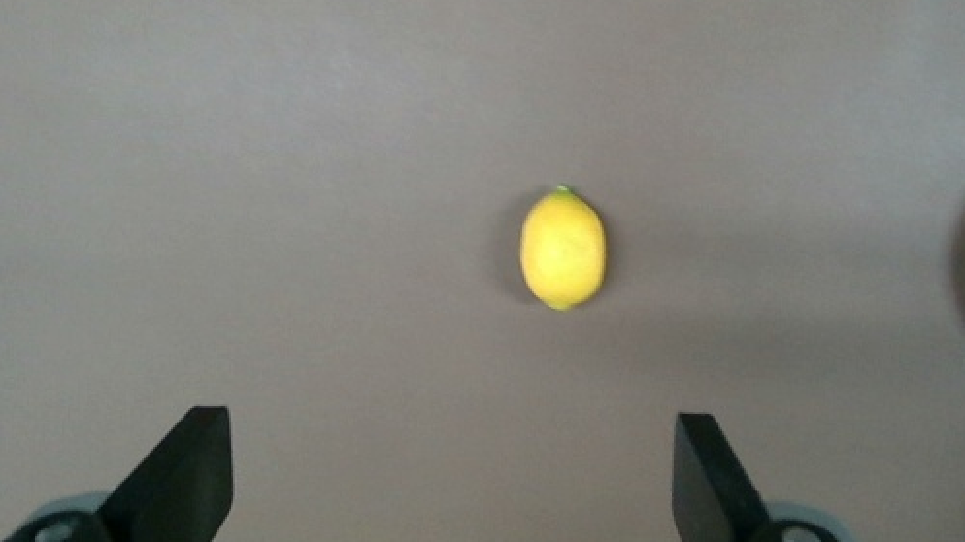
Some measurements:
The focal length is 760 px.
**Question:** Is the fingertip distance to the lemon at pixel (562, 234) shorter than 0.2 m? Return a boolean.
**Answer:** False

